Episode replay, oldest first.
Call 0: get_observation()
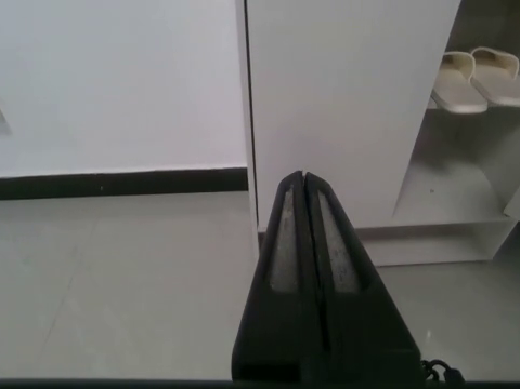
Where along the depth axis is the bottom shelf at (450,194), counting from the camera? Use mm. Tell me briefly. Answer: Estimated at 793 millimeters.
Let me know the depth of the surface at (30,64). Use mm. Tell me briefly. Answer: That's 805 millimeters.
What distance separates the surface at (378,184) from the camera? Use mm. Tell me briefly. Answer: Roughly 656 millimeters from the viewpoint.
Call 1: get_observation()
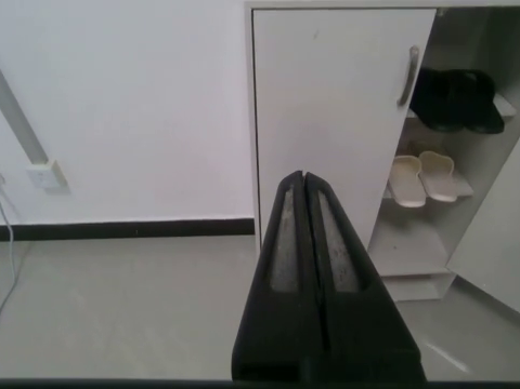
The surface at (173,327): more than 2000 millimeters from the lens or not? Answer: nope
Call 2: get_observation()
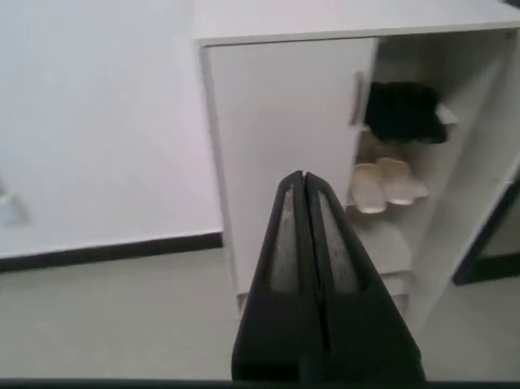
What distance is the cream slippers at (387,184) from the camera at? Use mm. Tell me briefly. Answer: I'd estimate 974 millimeters.
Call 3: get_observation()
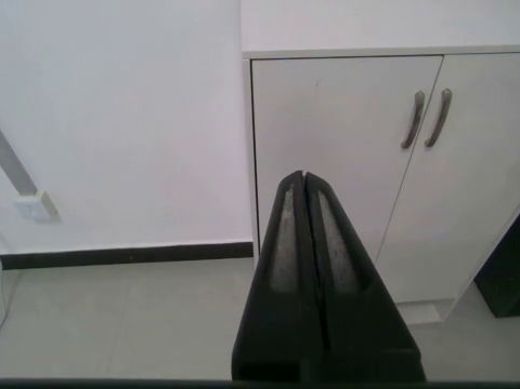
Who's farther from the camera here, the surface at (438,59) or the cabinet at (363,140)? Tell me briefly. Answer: The cabinet at (363,140) is further.
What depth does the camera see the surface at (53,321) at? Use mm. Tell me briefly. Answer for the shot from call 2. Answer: 1139 millimeters or so.
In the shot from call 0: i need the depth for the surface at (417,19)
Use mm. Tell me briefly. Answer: Approximately 463 millimeters.
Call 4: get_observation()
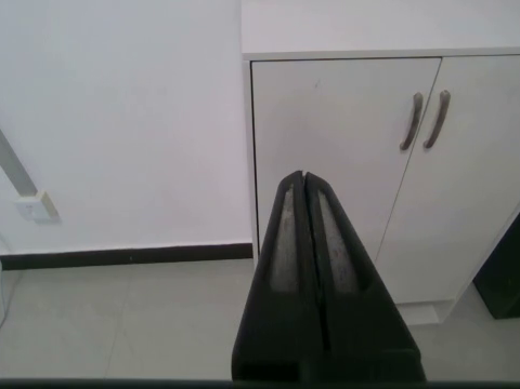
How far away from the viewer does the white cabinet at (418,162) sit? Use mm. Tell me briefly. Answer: 636 millimeters, roughly.
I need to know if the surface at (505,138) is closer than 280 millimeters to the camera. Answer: nope
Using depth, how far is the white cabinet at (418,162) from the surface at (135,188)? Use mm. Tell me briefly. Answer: Just about 780 millimeters.
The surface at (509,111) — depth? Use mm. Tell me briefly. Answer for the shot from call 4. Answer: Approximately 572 millimeters.
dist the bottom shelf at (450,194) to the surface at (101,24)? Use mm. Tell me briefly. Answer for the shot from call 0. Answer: Estimated: 844 millimeters.
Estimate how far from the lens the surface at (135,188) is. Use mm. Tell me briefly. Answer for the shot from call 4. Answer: Around 1058 millimeters.
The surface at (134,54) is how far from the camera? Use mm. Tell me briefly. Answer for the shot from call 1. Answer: Approximately 881 millimeters.
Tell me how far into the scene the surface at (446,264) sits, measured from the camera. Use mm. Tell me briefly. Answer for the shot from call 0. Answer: Its depth is about 849 millimeters.
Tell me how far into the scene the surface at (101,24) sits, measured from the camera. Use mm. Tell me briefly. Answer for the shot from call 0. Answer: Roughly 754 millimeters from the viewpoint.
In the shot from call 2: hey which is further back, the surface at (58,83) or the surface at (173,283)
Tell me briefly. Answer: The surface at (173,283) is farther.
